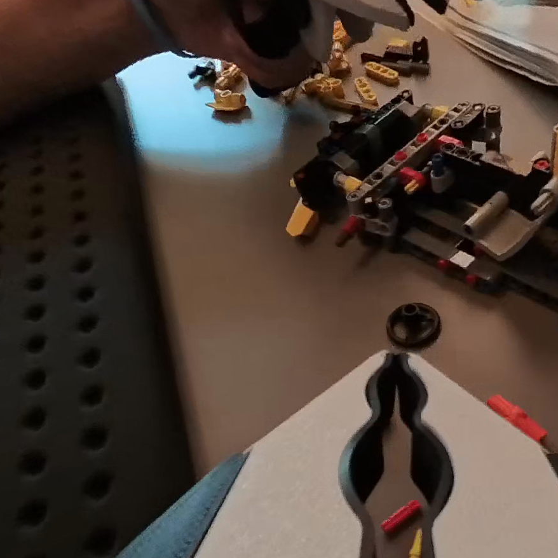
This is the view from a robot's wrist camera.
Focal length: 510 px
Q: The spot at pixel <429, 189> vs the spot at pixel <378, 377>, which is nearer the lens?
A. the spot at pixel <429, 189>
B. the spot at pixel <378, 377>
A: B. the spot at pixel <378, 377>
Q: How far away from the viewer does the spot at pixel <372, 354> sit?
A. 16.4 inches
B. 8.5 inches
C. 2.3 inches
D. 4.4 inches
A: B. 8.5 inches
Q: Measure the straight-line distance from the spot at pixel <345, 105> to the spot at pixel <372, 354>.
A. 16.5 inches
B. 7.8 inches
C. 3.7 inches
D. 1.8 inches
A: B. 7.8 inches
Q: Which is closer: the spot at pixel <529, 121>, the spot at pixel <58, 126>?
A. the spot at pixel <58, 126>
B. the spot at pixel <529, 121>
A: B. the spot at pixel <529, 121>
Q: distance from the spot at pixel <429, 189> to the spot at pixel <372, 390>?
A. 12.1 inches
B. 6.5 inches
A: B. 6.5 inches
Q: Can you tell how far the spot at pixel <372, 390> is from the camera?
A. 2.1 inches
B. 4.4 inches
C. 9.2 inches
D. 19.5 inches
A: B. 4.4 inches
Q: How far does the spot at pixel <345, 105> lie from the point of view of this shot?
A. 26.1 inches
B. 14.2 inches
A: B. 14.2 inches
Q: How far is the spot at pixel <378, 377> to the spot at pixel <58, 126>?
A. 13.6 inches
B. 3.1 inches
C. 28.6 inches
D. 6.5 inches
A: A. 13.6 inches
